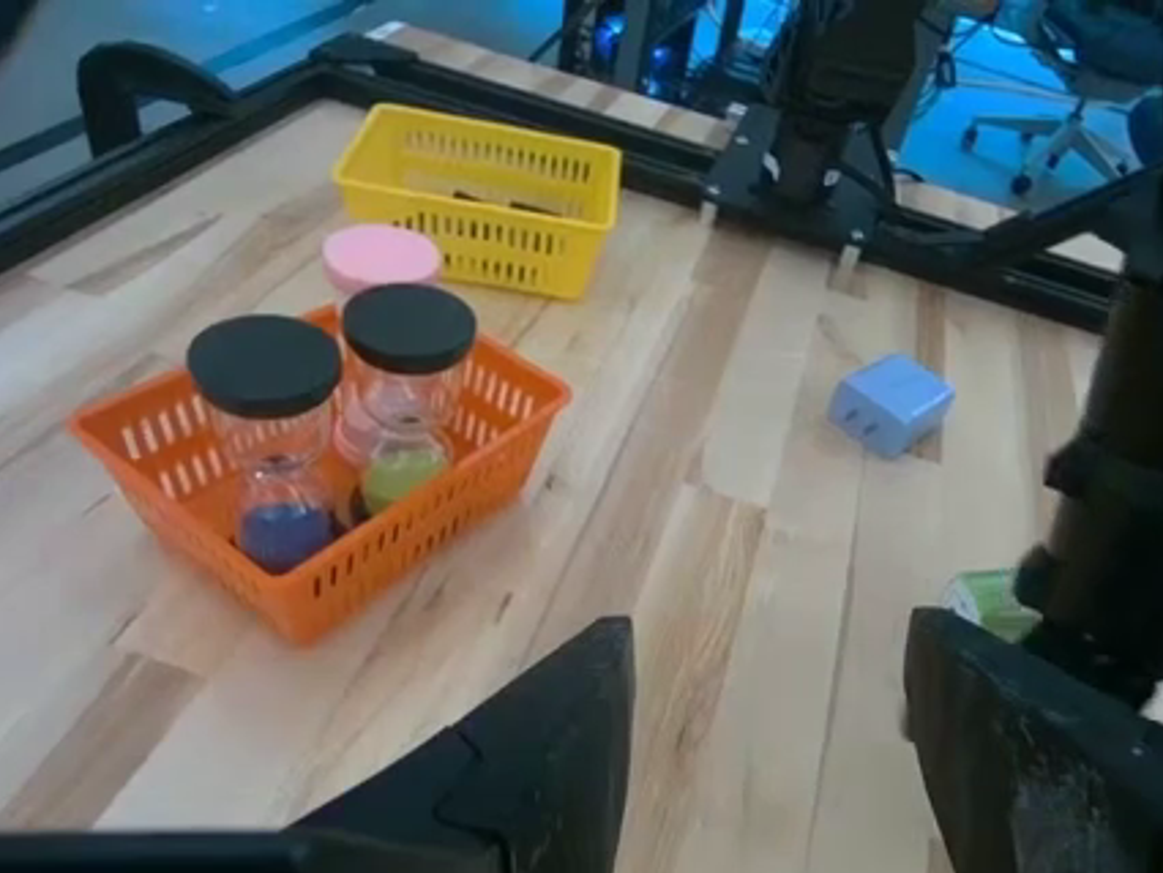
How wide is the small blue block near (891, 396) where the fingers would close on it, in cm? 5.4
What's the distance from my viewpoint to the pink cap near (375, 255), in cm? 34.0
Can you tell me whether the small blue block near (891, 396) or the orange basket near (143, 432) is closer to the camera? orange basket
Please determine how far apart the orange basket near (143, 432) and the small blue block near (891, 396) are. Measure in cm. 34.8
